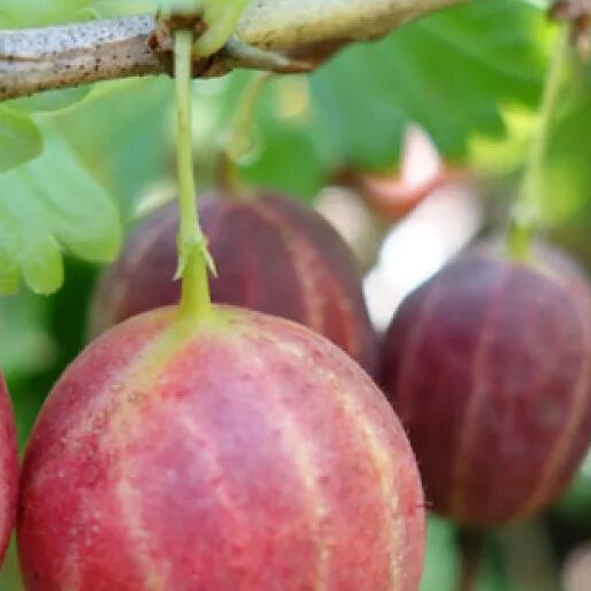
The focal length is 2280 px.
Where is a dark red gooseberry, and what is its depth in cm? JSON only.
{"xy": [247, 269], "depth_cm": 14.3}
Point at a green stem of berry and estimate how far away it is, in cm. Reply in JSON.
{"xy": [536, 157], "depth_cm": 15.4}
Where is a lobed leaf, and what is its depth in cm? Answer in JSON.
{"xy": [8, 223], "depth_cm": 14.2}
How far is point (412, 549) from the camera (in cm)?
11.6
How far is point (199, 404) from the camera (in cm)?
11.3
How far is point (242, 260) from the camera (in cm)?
14.3
